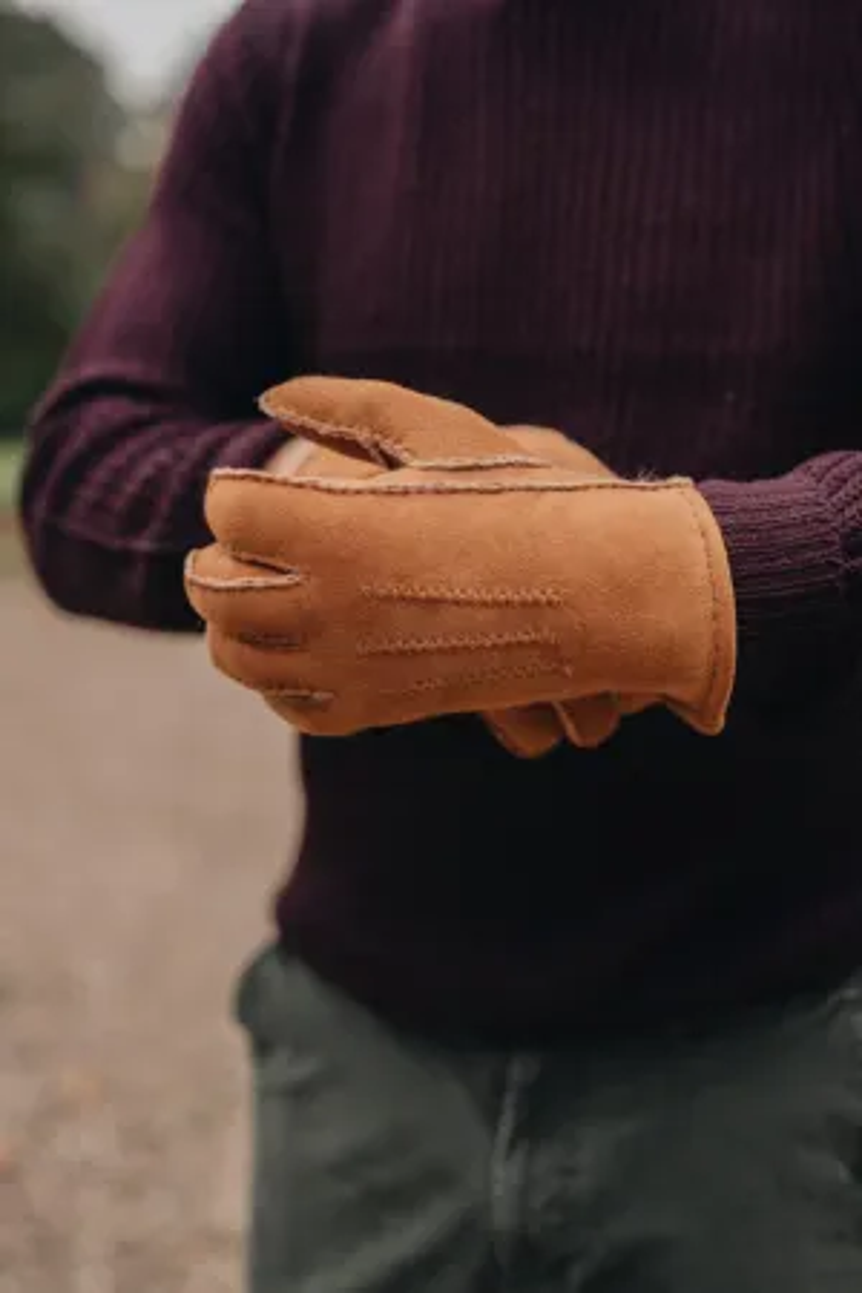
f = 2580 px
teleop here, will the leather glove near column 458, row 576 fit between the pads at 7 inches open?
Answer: yes
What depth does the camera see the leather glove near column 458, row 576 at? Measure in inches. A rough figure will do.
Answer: 35 inches
